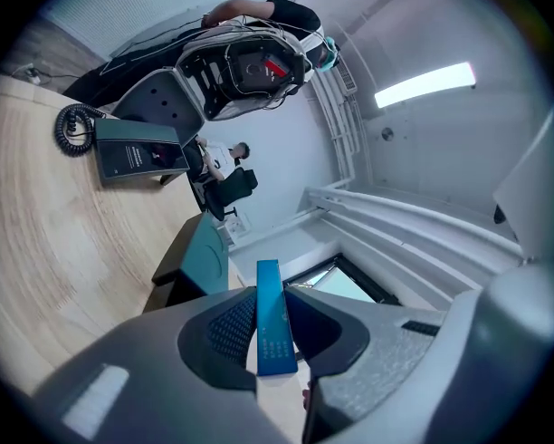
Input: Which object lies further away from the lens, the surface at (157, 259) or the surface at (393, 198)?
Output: the surface at (393, 198)
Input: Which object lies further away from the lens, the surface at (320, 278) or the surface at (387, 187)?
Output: the surface at (387, 187)
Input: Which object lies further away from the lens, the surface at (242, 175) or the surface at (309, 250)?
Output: the surface at (242, 175)
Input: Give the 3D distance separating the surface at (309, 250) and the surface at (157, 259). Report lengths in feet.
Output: about 5.7 feet
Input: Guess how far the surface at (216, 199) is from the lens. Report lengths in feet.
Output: about 6.6 feet
